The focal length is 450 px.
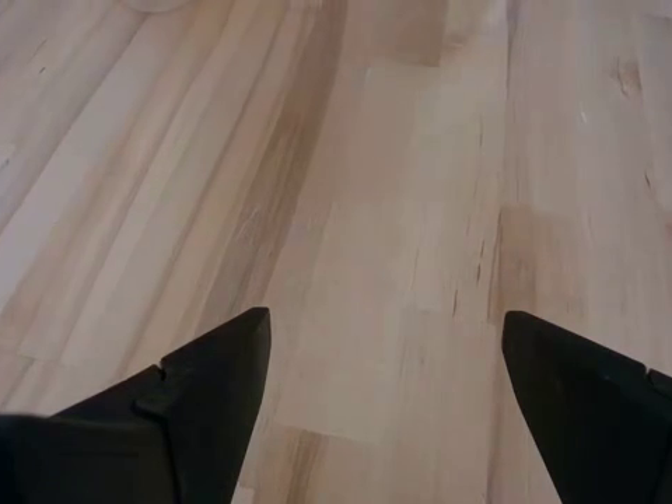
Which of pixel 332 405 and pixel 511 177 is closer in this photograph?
pixel 332 405

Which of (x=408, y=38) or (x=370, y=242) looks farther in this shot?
(x=408, y=38)

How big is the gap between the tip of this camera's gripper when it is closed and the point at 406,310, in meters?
0.116

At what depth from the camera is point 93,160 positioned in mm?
264

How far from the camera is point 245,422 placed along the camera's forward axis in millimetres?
90

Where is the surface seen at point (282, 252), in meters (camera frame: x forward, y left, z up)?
(0.237, 0.028, 0.000)

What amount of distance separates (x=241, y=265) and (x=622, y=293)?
0.197m

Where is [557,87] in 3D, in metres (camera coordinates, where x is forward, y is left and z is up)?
(0.300, -0.151, 0.112)

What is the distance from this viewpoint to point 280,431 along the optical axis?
195mm

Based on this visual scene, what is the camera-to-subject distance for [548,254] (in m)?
0.239

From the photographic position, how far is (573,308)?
224 millimetres

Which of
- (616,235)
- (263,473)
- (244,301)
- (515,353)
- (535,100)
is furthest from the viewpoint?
(535,100)

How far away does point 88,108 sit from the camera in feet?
0.930

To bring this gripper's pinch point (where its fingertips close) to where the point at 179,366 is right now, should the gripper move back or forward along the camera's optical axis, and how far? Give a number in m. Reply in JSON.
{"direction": "back", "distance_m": 0.033}

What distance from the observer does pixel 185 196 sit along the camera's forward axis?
25.2 centimetres

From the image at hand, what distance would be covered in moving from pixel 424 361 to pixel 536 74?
0.725 feet

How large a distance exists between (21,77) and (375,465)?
315 mm

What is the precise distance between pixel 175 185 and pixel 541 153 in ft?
0.711

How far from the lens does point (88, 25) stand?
1.055 ft

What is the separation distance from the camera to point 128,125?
277mm

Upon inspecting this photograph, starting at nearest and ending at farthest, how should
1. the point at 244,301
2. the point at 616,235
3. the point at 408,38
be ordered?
the point at 244,301 → the point at 616,235 → the point at 408,38

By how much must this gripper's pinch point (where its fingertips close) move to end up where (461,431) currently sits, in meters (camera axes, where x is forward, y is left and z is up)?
(0.086, -0.040, -0.059)

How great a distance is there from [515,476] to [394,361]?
0.229ft

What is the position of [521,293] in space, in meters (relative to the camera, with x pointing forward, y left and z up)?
(0.228, -0.095, -0.021)

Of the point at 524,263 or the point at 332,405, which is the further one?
the point at 524,263

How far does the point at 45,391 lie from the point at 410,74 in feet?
0.895

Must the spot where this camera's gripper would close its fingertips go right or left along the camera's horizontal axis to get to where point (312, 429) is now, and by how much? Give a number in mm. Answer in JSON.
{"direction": "left", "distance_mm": 25}
